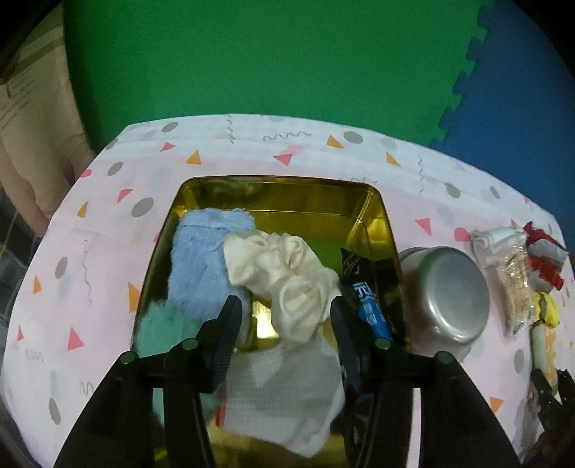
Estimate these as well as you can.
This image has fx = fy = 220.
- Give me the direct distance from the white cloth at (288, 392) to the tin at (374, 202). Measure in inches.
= 6.3
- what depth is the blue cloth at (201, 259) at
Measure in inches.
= 6.0
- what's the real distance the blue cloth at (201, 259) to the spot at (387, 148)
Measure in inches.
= 11.8
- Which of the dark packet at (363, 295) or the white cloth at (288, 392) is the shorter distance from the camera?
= white cloth
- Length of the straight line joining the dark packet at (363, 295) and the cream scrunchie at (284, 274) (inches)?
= 2.3
